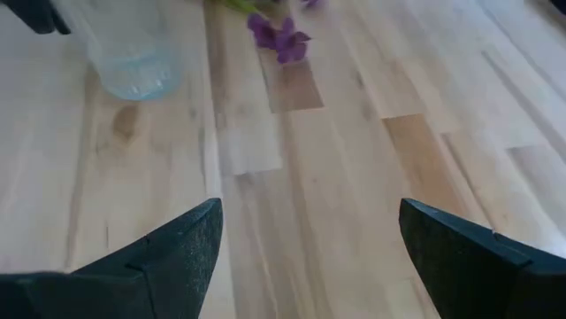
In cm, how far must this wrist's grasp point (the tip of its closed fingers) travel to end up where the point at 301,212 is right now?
8.1

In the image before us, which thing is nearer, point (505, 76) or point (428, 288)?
point (428, 288)

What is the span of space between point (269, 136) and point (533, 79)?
0.26m

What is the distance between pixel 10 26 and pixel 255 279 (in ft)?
1.01

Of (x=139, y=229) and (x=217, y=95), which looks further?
(x=217, y=95)

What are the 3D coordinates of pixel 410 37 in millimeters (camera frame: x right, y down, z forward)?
(124, -123, 288)

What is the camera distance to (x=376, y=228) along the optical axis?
0.19 meters

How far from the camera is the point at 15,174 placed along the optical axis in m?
0.19

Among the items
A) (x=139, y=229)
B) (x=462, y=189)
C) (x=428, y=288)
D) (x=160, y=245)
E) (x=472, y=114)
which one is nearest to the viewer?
(x=160, y=245)

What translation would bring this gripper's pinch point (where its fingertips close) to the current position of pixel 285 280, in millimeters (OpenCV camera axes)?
(-12, 52, 58)

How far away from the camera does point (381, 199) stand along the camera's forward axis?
19.7cm

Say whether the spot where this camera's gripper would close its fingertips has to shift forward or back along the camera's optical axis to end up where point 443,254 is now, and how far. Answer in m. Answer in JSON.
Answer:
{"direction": "back", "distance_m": 0.028}

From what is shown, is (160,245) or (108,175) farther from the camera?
(108,175)

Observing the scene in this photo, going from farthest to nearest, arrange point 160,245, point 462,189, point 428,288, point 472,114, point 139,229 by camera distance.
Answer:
point 472,114, point 462,189, point 139,229, point 428,288, point 160,245

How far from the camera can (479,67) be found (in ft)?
0.90

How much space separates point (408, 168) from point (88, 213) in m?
0.22

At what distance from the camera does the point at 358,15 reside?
0.983ft

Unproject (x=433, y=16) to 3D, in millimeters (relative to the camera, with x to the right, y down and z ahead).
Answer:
(159, -156, 310)

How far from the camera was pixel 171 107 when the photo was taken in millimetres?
223

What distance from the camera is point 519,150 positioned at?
22.8 centimetres

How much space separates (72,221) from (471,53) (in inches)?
14.25

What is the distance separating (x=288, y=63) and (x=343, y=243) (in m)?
0.16

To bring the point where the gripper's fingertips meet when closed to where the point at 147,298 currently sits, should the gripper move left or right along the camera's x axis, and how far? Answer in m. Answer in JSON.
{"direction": "left", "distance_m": 0.039}

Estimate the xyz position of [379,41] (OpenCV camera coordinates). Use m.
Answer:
(0.091, -0.116, 0.282)

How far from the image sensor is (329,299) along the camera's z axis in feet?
0.54

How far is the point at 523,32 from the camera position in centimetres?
30.7

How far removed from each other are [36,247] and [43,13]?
0.511ft
